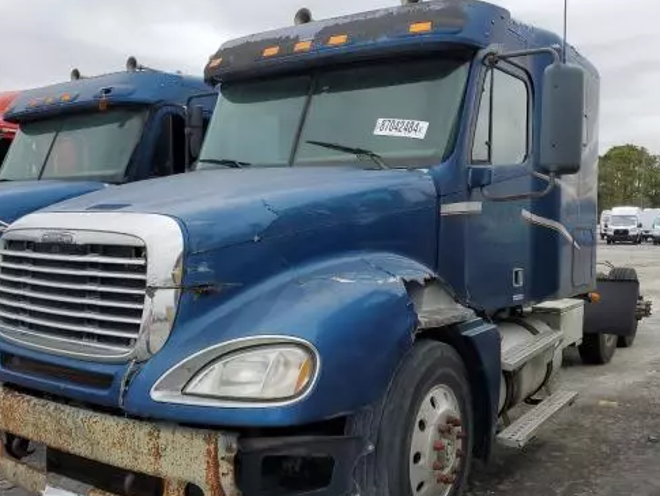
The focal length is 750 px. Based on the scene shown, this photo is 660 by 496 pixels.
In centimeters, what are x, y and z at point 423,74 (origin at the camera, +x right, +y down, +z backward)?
(52, -96, -422)

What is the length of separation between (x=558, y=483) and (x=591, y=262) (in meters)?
2.52

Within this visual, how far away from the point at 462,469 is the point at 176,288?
1.75 m

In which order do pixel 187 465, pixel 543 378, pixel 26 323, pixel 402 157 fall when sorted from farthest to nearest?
pixel 543 378, pixel 402 157, pixel 26 323, pixel 187 465

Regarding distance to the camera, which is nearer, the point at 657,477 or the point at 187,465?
the point at 187,465

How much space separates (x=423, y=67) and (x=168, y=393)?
241 centimetres

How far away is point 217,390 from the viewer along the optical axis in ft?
8.87

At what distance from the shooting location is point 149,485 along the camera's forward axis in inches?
114

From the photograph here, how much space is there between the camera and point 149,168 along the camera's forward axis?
21.4 feet

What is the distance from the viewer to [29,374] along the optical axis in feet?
10.6

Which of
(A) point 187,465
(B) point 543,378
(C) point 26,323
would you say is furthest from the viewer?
(B) point 543,378

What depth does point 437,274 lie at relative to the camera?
3896 millimetres

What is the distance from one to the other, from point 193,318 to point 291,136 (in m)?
1.74

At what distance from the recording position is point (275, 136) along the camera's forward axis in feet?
14.6

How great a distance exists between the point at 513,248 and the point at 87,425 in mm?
2906

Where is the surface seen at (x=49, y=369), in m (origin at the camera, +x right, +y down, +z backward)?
(-1.20, 0.52, -3.17)

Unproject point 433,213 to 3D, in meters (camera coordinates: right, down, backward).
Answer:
(0.54, -0.18, -3.97)

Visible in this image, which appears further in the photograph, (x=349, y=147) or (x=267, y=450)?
(x=349, y=147)

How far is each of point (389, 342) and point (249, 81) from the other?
7.82ft

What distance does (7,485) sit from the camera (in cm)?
438

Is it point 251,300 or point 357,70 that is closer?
point 251,300

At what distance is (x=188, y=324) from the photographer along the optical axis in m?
2.89

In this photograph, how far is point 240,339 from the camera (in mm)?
2778
